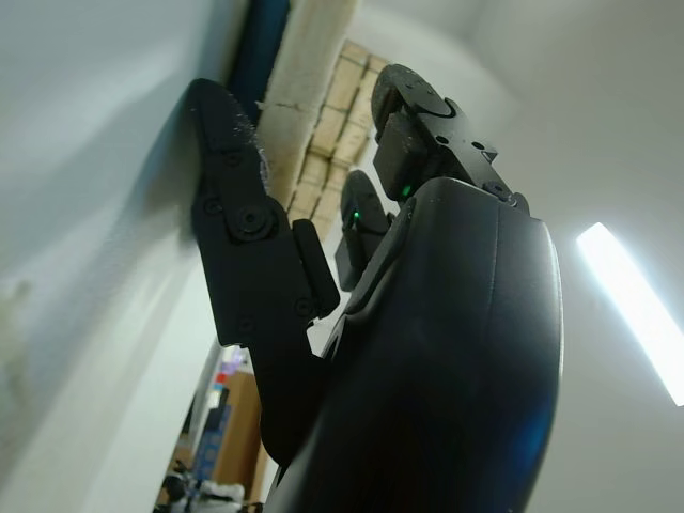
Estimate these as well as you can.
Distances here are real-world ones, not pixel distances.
the spot at pixel [542, 160] ↔ the spot at pixel [268, 403] distance:
3.3 metres
range to the spot at pixel [639, 171]:
2.1 metres
z offset the spot at pixel [595, 245] from the spot at pixel [268, 403]:
2.1 metres
